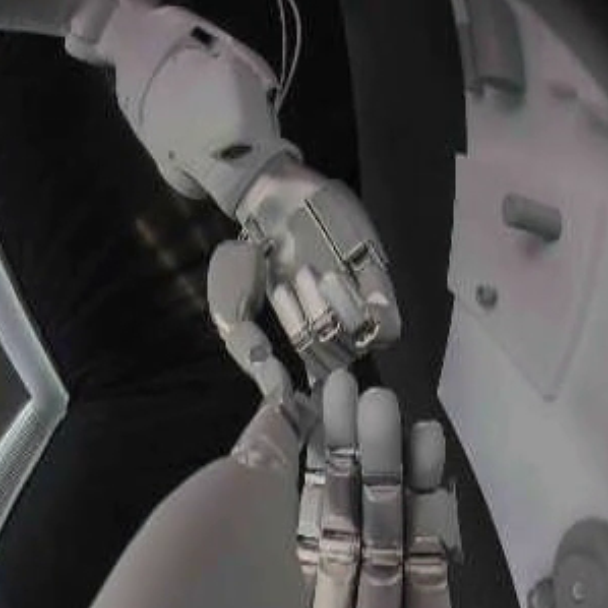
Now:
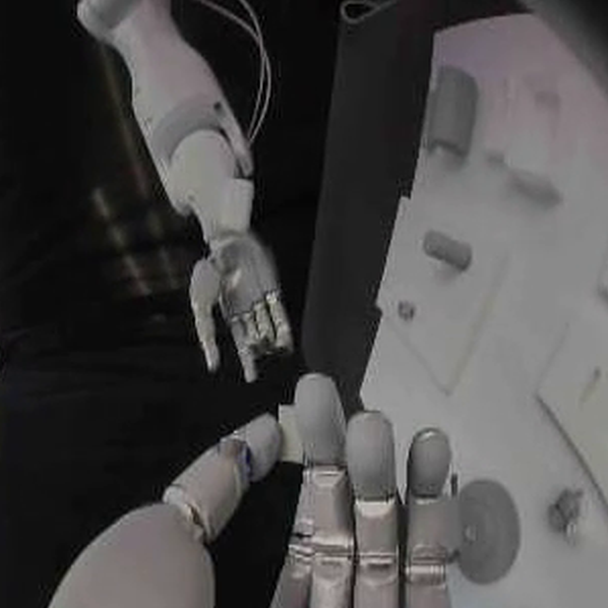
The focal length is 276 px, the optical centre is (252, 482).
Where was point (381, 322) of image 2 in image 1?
[455, 308]
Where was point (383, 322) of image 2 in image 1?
[458, 309]
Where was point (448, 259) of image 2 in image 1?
[532, 228]
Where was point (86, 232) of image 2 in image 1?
[134, 262]
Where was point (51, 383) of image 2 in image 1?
[121, 410]
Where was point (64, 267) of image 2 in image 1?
[118, 299]
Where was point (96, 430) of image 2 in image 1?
[168, 451]
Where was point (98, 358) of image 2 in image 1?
[164, 380]
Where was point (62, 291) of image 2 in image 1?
[120, 322]
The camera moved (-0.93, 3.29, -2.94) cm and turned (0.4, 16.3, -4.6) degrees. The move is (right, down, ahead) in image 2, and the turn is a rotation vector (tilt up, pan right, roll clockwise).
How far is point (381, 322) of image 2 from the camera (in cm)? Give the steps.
Match in image 1: (455, 308)
Lens distortion: too large to triangulate
Depth ≈ 30.3 cm
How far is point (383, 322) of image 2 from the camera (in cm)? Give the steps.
Match in image 1: (458, 309)
Lens distortion: too large to triangulate
Depth ≈ 29.8 cm
